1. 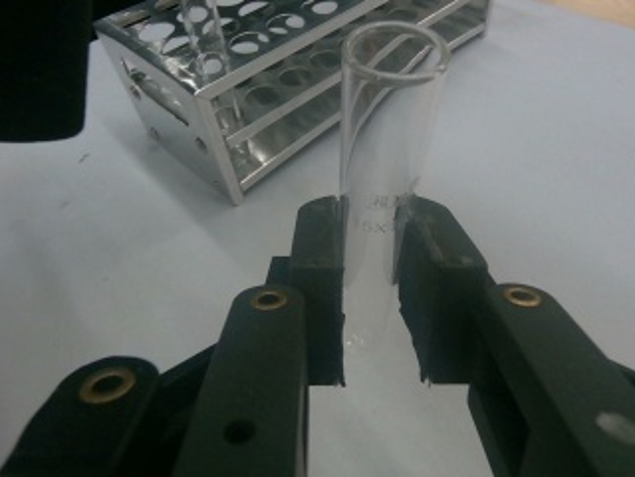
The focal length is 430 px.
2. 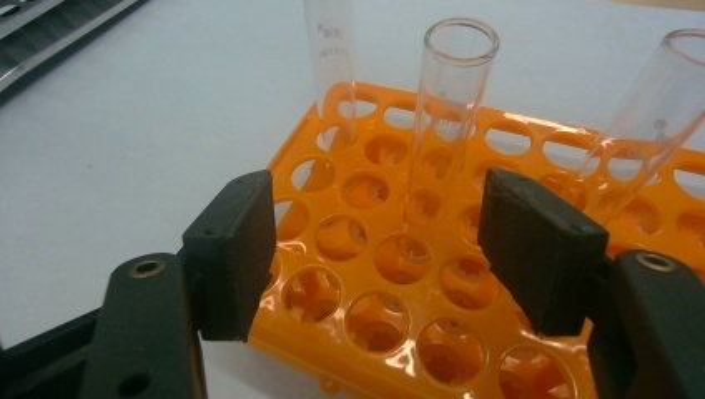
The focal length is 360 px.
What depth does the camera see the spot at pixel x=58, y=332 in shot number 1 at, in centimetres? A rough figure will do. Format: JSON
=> {"result_cm": 21}
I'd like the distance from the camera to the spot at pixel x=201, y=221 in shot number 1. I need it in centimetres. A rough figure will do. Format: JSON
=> {"result_cm": 24}
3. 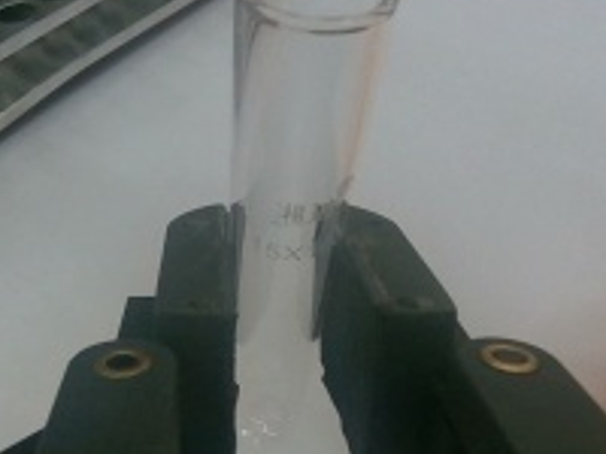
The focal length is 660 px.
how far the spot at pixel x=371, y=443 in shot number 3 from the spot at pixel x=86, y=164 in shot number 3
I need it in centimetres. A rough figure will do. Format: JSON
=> {"result_cm": 23}
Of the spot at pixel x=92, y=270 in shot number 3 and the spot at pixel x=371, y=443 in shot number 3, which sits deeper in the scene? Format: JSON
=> {"result": "spot at pixel x=92, y=270 in shot number 3"}
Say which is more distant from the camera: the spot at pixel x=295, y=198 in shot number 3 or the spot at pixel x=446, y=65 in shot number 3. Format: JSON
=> {"result": "spot at pixel x=446, y=65 in shot number 3"}
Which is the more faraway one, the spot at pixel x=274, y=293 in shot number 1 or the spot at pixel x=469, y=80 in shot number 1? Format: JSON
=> {"result": "spot at pixel x=469, y=80 in shot number 1"}
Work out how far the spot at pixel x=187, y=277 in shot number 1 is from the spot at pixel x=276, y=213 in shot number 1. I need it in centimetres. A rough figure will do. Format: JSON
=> {"result_cm": 6}
